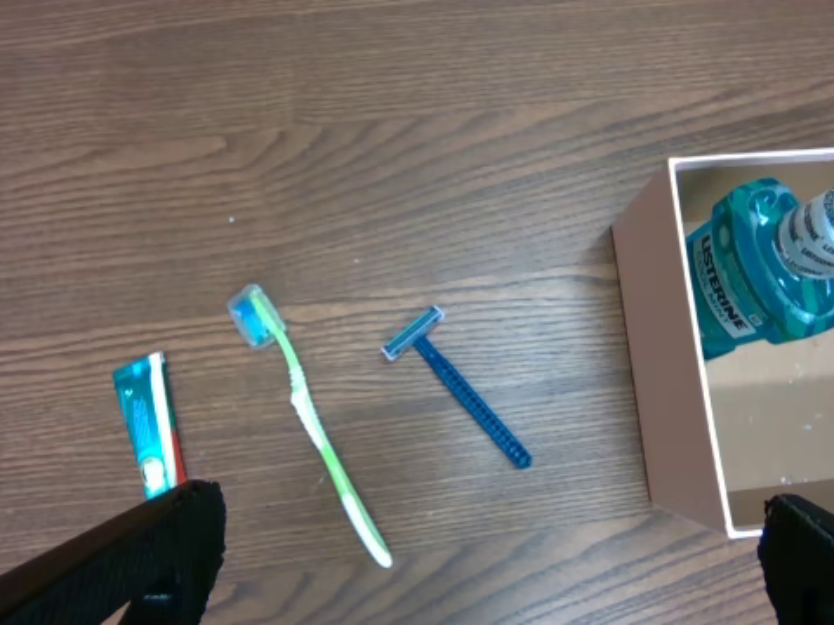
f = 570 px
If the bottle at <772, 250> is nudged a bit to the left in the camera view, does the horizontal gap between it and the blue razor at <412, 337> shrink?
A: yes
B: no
A
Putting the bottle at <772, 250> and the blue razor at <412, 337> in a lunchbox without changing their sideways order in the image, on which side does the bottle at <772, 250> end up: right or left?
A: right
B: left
A
